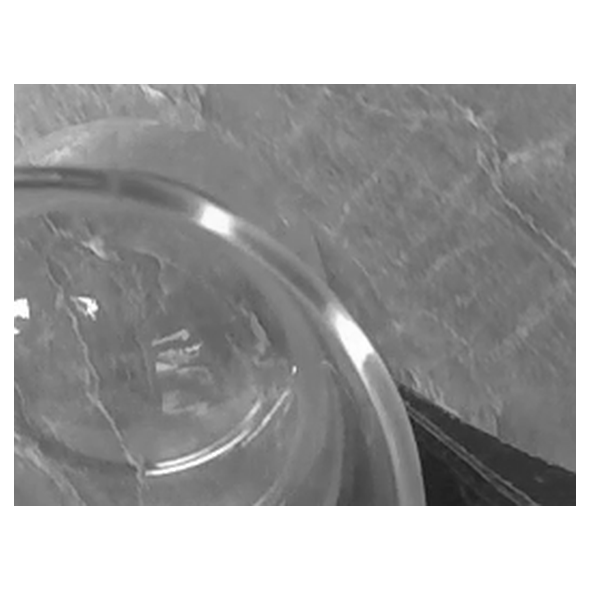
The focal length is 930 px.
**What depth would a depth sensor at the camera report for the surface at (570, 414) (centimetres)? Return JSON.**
{"value_cm": 23.5}

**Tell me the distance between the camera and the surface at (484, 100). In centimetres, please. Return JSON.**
{"value_cm": 22.2}

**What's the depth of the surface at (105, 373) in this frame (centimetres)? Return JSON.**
{"value_cm": 21.8}

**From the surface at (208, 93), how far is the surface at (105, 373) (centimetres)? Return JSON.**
{"value_cm": 7.0}

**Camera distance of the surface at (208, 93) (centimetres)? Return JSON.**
{"value_cm": 21.4}

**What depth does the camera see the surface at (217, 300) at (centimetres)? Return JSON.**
{"value_cm": 21.6}

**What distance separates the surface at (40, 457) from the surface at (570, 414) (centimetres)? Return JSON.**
{"value_cm": 12.5}

